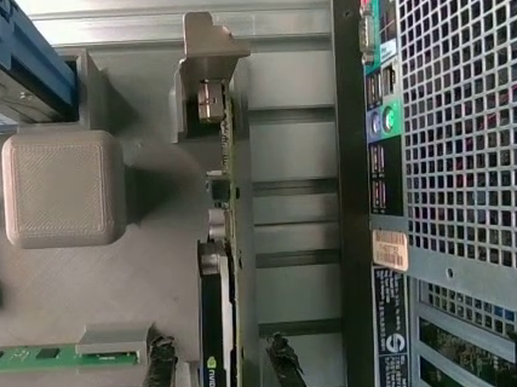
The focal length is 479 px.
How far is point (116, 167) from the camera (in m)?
0.123
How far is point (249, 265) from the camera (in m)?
0.263
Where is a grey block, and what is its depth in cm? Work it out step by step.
Pixel: (61, 188)
Opposite edges: (3, 192), (125, 184)
Size in the image = √((125 - 3)² + (192 - 184)²) = 122 px
Real size ≈ 3.0 cm
Distance from the camera = focal length × real size / size in the image = 479 × 3.0 / 122 = 11.8 cm
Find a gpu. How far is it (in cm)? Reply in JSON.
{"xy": [223, 224], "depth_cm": 18.7}
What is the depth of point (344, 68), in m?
0.247
